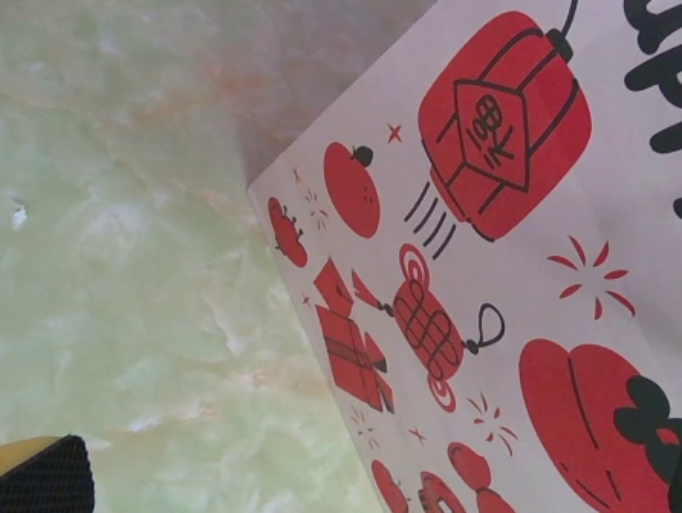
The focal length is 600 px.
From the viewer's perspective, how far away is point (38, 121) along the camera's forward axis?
0.949 ft

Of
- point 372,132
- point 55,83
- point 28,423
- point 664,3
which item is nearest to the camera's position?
point 664,3

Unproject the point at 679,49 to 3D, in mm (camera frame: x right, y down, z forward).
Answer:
(63, -39, 107)

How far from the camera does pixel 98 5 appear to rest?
0.308m

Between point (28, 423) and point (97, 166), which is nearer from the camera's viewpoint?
point (28, 423)

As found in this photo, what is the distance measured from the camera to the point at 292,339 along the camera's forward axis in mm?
321

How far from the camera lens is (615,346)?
0.476ft

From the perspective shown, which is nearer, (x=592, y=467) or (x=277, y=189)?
(x=592, y=467)

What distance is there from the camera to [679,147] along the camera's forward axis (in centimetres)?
11.4

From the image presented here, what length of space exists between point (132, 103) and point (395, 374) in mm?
189

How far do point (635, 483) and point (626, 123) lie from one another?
0.315 ft

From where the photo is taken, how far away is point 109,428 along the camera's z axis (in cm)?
28.2

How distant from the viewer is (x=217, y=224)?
0.315 metres

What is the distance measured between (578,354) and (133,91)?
25.2 cm

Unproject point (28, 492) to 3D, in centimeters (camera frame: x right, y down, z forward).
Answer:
(-4.1, 3.1, 8.1)

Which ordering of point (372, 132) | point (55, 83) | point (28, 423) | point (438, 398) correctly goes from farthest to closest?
point (55, 83)
point (28, 423)
point (438, 398)
point (372, 132)

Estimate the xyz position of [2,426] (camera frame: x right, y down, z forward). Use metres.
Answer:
(-0.145, 0.073, 0.266)

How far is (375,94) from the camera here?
191 millimetres

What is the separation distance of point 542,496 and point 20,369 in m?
0.222

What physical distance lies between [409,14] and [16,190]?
0.253 m

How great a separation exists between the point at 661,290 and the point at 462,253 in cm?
6.4

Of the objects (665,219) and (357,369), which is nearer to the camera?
(665,219)

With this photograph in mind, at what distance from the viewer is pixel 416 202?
0.635ft
